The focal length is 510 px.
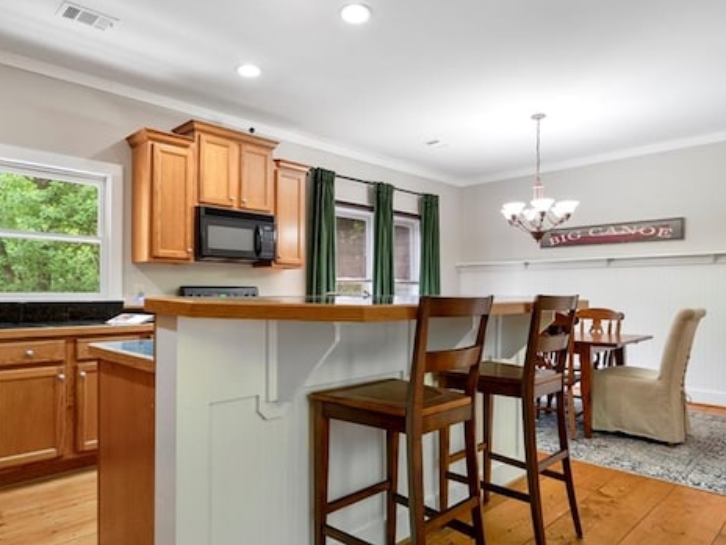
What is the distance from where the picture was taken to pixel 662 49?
11.3 feet

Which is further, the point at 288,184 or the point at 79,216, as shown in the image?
the point at 288,184

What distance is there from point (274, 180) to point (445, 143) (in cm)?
194

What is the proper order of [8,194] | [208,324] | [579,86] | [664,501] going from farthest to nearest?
1. [579,86]
2. [8,194]
3. [664,501]
4. [208,324]

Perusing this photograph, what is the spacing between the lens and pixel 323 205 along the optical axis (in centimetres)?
506

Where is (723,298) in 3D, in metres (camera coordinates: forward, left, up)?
(5.18, -3.49, -0.26)

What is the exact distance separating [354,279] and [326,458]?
413cm

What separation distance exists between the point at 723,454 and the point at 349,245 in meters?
3.77

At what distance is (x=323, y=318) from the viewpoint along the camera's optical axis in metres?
1.34

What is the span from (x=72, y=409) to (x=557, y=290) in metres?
5.28

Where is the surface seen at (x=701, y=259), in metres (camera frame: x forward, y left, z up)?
(5.29, -3.35, 0.13)

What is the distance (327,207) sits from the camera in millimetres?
5087

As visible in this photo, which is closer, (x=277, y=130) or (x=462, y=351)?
(x=462, y=351)

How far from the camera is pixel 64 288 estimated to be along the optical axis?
3541 mm

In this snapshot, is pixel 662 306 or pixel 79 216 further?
pixel 662 306

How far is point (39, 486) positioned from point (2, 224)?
172cm

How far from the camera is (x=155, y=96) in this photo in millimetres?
3953

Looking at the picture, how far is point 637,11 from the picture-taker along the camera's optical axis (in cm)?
297

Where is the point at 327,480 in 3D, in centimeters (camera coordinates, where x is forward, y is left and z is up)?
(180, 13, -75)

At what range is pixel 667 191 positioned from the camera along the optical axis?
5.55 metres

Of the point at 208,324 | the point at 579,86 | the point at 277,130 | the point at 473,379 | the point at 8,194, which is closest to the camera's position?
the point at 208,324

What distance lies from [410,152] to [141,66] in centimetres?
311

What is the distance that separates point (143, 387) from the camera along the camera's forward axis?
1599 mm
